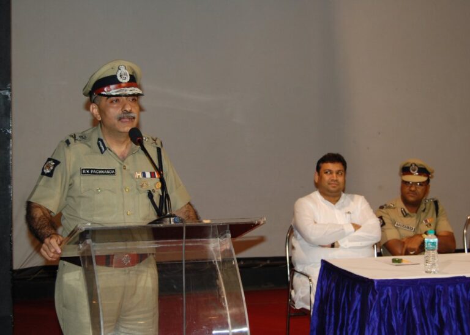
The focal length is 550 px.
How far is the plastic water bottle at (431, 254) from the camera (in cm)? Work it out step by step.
Opposite edges: (431, 229), (431, 273)
True size ≈ 25.9 cm
Apparent size = 273 - 229 = 44 px
Depth = focal length × true size / apparent size = 550 × 25.9 / 44 = 323.8 cm
